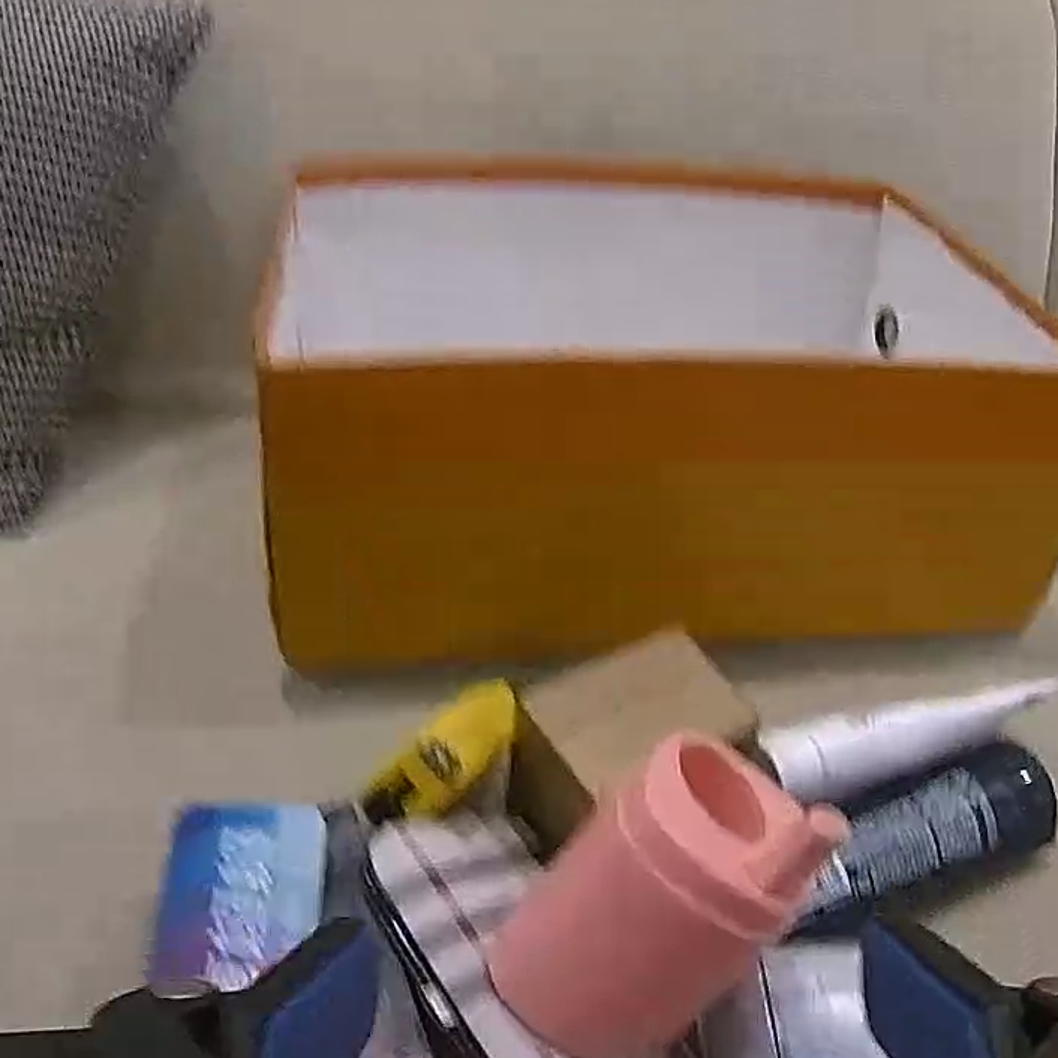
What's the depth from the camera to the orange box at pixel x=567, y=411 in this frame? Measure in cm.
29.1 cm

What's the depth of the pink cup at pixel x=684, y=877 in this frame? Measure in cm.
21.7 cm

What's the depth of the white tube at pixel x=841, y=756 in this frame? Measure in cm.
30.1 cm

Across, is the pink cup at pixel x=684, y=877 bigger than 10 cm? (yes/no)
No

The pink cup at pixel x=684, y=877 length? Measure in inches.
2.9 in

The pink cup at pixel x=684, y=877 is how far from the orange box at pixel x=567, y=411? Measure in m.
0.133 m

